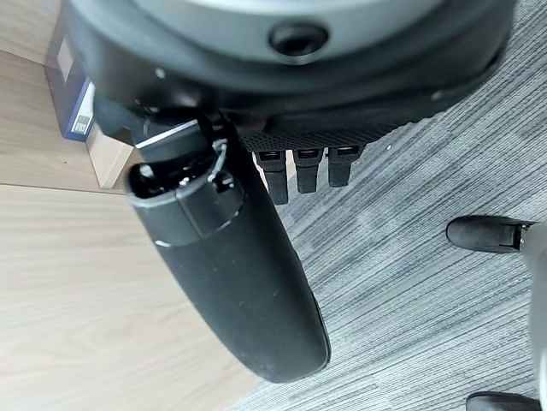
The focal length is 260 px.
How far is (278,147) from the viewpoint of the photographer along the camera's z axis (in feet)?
0.28

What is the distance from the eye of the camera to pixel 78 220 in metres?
0.37

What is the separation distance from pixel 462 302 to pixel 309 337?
1.919 feet

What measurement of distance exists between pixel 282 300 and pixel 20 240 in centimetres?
40.2

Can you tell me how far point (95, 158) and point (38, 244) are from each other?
15.8 cm

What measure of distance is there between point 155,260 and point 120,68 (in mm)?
437

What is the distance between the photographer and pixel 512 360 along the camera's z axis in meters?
0.46

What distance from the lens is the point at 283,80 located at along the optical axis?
0.150ft

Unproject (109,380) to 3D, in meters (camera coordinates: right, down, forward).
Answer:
(-0.210, 0.214, 0.332)

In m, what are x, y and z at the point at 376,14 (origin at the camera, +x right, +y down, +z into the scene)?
(0.015, -0.030, 0.038)

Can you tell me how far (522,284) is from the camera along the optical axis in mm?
457

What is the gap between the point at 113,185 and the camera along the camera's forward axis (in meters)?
0.43

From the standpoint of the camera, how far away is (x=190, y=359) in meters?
0.42

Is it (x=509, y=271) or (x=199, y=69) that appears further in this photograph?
(x=509, y=271)

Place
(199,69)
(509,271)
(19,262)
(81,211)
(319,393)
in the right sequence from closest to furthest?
(199,69), (19,262), (81,211), (509,271), (319,393)

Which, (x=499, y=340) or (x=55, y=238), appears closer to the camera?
(x=55, y=238)

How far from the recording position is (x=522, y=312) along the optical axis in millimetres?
455

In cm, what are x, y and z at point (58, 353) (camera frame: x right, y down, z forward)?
(-25.4, 16.4, 30.4)

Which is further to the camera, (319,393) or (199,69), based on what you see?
(319,393)

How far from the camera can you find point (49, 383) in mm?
288

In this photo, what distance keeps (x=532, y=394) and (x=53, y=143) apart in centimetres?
90.5

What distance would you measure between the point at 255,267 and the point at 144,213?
25 millimetres

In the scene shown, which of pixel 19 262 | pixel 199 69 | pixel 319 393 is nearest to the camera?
pixel 199 69
